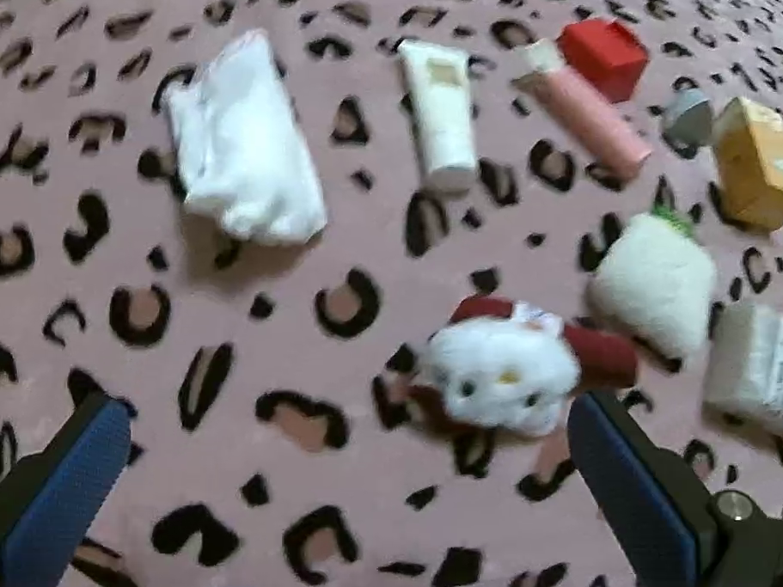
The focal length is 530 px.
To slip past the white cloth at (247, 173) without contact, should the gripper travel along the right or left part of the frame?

right

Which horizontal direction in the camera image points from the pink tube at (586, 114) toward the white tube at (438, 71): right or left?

left

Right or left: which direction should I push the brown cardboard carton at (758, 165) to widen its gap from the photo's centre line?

right

